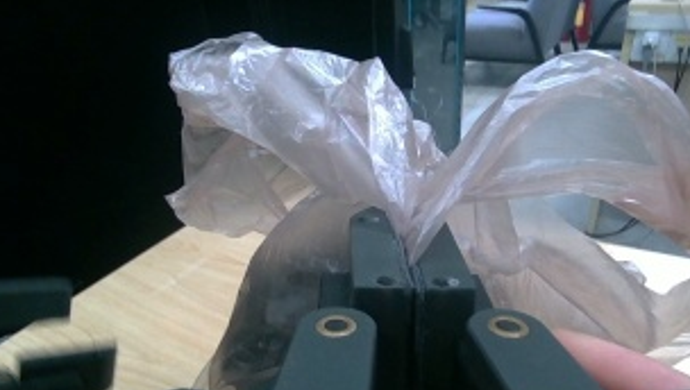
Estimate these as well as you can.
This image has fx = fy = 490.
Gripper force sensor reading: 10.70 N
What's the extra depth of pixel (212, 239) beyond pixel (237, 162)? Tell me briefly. 445 millimetres.
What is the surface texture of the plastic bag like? The plastic is thin, shiny and wrinkled, with many creases.
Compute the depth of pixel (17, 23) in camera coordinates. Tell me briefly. That's 1036 millimetres.
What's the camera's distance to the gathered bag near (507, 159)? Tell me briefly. Approximately 116 millimetres.
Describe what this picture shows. A dark gripper is pinching a thin, translucent pinkish plastic bag above a light wooden surface, with a grey chair in the background and part of a person's finger or hand at the lower right.
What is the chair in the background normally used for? It is normally used for sitting on.
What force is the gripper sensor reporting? The gripper force sensor reports 10.70 N.
